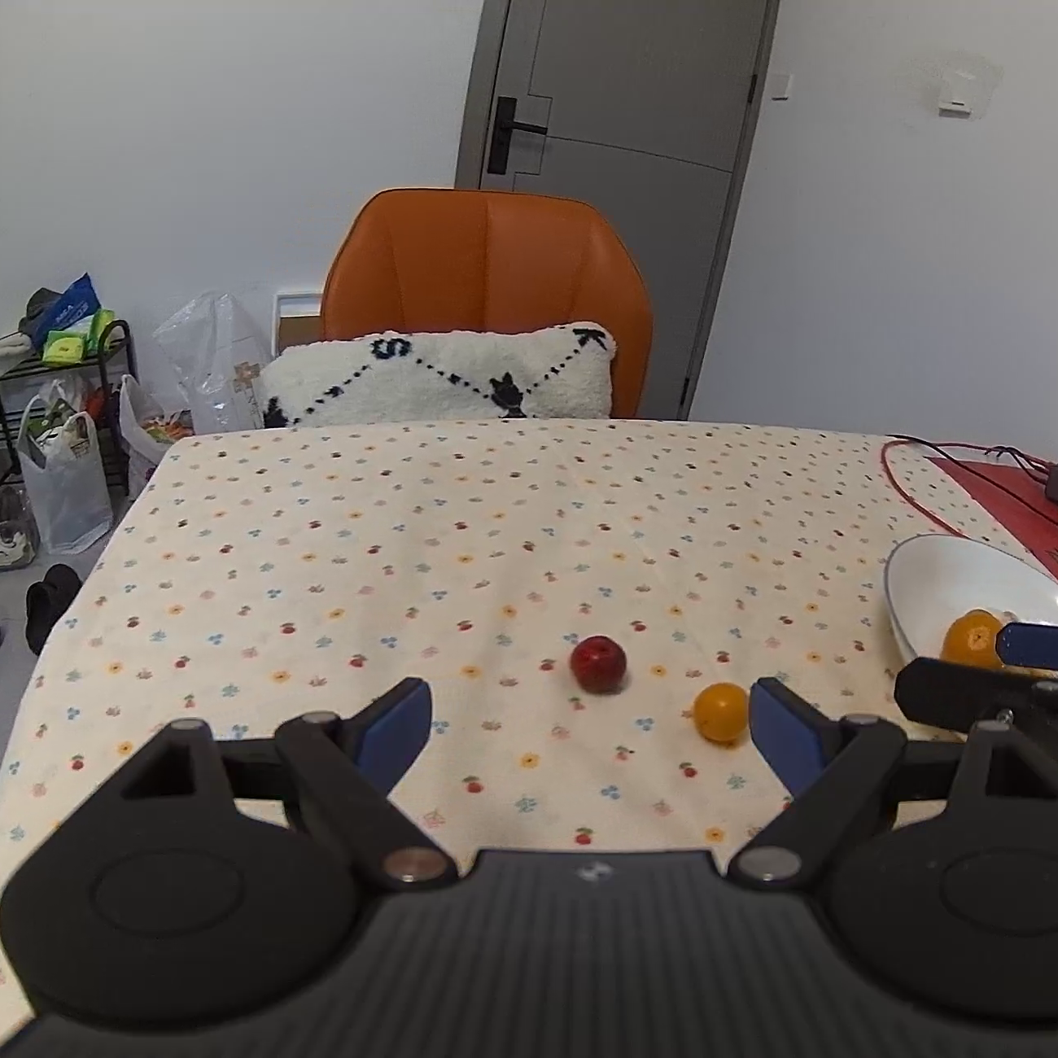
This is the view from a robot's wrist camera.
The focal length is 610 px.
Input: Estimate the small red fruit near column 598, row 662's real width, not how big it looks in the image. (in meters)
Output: 0.025 meters
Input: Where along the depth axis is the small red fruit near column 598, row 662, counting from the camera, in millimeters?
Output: 263 millimeters
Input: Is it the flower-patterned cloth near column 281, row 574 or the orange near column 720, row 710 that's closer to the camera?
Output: the orange
